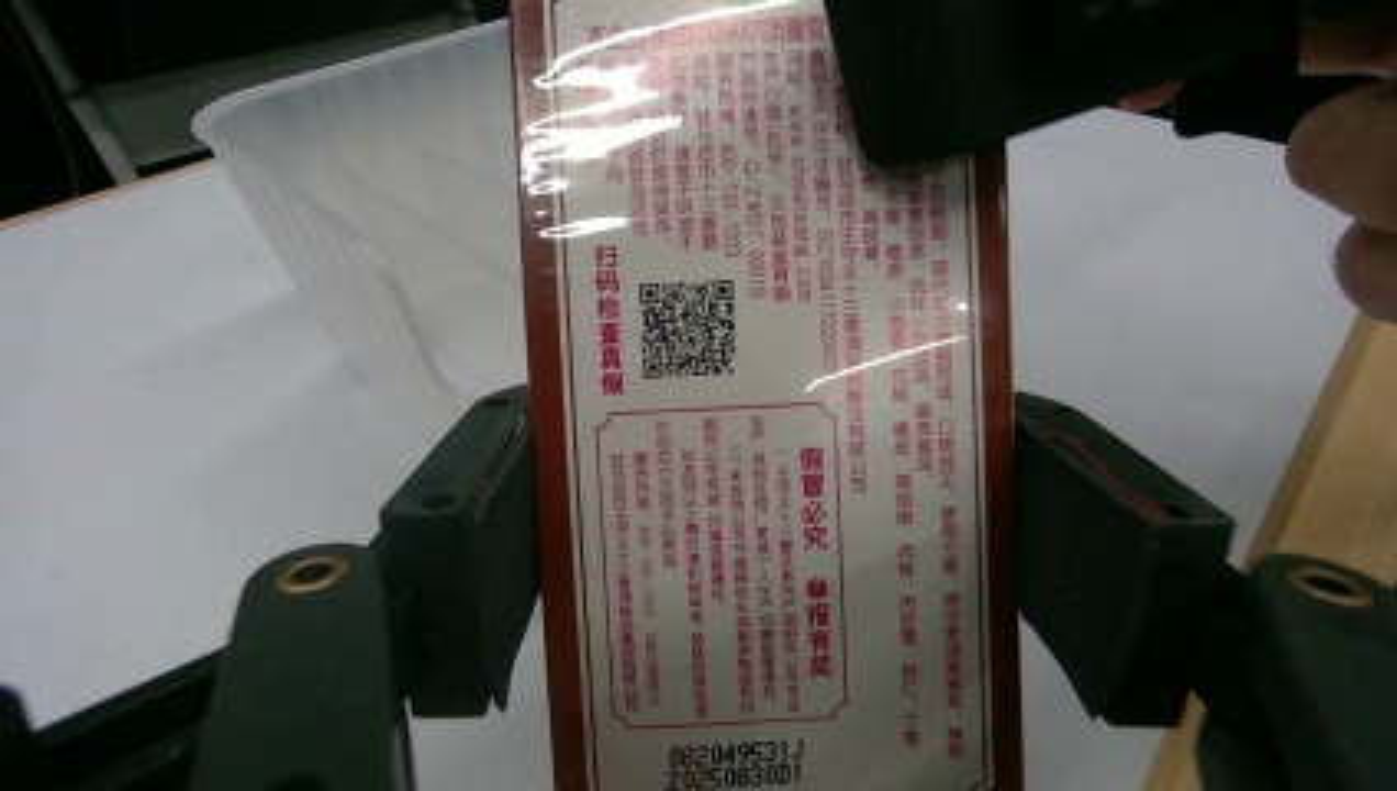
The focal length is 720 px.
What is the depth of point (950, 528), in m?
0.08
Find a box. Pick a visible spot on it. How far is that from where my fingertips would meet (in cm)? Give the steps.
Where the fingertips would meet: at (759, 443), depth: about 11.4 cm
Box: at (769, 281), depth: about 7.6 cm
Forward = object depth - fingertip depth = 7.6 - 11.4 = -3.8 cm
Right of the fingertips: about -0.2 cm
Down from the fingertips: about -2.0 cm
Distance = sqrt(forward^2 + right^2 + down^2) = sqrt((-3.8)^2 + (-0.2)^2 + (-2.0)^2) = 4.3 cm
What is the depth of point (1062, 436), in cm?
7.7
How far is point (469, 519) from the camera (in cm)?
6.4
